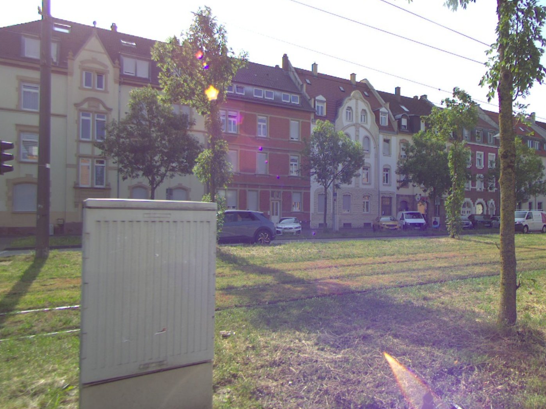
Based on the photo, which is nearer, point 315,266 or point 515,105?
point 515,105

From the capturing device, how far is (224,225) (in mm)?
16418

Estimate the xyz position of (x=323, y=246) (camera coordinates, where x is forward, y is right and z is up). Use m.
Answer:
(14.97, 2.01, -1.57)

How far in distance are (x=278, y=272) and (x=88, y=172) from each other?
26342 mm

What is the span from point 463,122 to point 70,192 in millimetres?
27696

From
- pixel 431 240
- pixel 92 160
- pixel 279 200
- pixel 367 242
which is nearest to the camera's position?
pixel 367 242

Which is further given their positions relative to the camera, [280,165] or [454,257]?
[280,165]

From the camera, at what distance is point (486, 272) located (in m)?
9.03

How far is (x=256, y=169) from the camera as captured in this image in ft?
124

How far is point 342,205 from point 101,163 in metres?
24.0

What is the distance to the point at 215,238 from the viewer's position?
257 cm

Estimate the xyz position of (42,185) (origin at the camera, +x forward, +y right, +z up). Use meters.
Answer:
(12.06, -6.89, 0.56)

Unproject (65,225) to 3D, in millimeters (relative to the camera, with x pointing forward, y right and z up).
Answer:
(30139, -15580, -1507)

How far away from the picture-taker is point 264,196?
3794 cm

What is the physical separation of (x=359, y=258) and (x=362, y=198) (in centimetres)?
3283

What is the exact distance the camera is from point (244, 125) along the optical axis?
3712cm

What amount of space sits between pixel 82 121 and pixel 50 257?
28.1 metres

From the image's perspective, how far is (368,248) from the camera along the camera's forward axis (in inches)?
570

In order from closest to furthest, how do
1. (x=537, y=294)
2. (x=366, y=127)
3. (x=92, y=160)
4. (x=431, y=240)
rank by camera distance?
(x=537, y=294)
(x=431, y=240)
(x=92, y=160)
(x=366, y=127)

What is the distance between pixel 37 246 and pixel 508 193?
12.5 m

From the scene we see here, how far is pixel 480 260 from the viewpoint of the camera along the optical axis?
11.3 meters

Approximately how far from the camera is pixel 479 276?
8.20 meters

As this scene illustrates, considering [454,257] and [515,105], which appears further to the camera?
[454,257]
